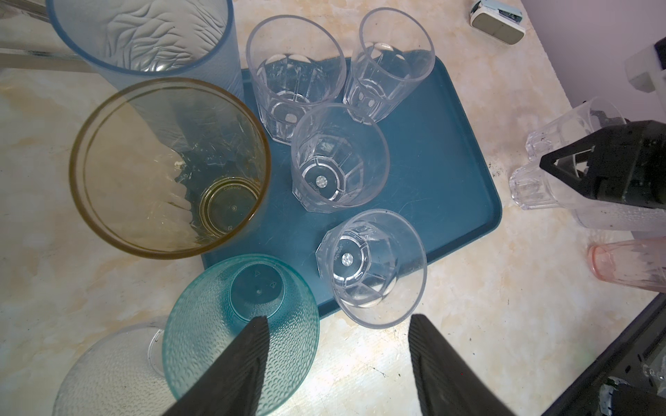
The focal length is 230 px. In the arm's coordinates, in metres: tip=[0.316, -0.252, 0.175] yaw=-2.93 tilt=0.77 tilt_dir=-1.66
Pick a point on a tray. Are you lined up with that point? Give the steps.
Tray: pixel (440, 189)
Spot straight below the gripper: (313, 310)
Gap right in the image ≈ 0.197 m
Gap up in the image ≈ 0.119 m
Image right, in the arm's axes = (cos(yaw), sin(yaw)) = (cos(-2.93), sin(-2.93)) = (-0.978, -0.210)
Image up, in the arm's axes = (-sin(yaw), cos(yaw)) = (0.210, -0.978)
Move = gap right × image right + gap up × image up = 0.197 × (-0.978, -0.210) + 0.119 × (0.210, -0.978) = (-0.168, -0.158) m
Goal = tip + move = (0.316, -0.252) + (-0.168, -0.158) = (0.148, -0.410) m
Distance to move = √((-0.168)² + (-0.158)²) = 0.231 m
Lined up (within 0.02 m)? 0.231 ≥ 0.02, so no
